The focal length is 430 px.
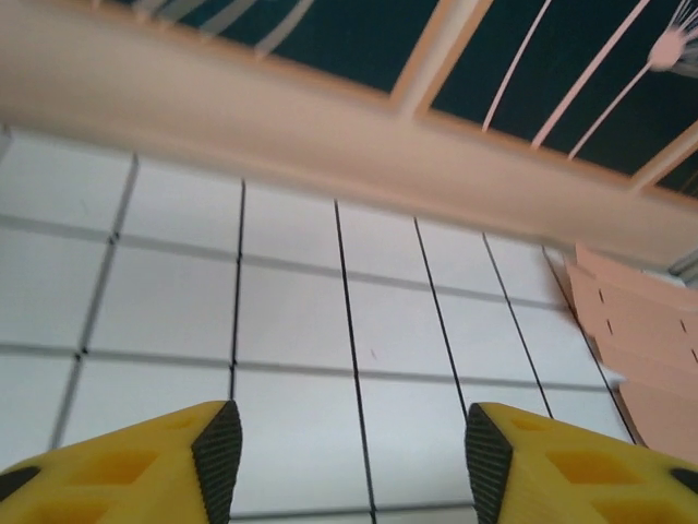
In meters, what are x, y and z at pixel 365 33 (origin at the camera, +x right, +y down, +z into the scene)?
(0.016, -0.201, 0.373)

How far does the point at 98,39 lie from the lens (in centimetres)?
35.2

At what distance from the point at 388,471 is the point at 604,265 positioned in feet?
1.443

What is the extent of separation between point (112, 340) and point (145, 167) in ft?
0.577

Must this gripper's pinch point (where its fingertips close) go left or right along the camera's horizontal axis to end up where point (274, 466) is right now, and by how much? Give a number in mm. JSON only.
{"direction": "left", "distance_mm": 50}

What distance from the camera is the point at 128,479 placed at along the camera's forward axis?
0.230 ft

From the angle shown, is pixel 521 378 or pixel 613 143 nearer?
pixel 521 378

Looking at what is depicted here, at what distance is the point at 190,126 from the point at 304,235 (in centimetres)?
15.5

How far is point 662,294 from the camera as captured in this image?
1.986 ft

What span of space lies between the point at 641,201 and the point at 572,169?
0.478 feet

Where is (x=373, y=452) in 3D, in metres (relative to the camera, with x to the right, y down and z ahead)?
(0.020, 0.140, 0.320)

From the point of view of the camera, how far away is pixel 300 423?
0.312m

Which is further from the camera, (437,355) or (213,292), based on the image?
(437,355)

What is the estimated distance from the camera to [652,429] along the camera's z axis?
1.456 ft

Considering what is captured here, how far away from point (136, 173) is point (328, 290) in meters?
0.204

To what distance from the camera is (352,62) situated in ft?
1.288

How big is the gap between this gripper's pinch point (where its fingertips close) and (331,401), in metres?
0.248

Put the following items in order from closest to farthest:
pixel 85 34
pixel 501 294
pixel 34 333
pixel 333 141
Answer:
pixel 34 333 < pixel 85 34 < pixel 333 141 < pixel 501 294

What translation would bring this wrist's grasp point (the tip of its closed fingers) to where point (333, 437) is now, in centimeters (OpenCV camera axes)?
(-1.2, 9.2, 22.2)

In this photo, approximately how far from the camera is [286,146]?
1.485ft

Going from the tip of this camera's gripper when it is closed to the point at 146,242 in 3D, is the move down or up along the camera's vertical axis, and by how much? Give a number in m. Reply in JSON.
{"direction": "up", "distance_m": 0.052}

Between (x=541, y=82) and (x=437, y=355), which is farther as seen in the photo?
(x=541, y=82)

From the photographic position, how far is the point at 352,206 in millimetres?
477

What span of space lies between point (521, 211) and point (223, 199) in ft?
1.268

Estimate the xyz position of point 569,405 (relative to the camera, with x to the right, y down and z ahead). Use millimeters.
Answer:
(221, 140, 425)

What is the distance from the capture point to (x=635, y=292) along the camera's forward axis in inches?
23.15

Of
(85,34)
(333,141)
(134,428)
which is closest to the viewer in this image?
(134,428)
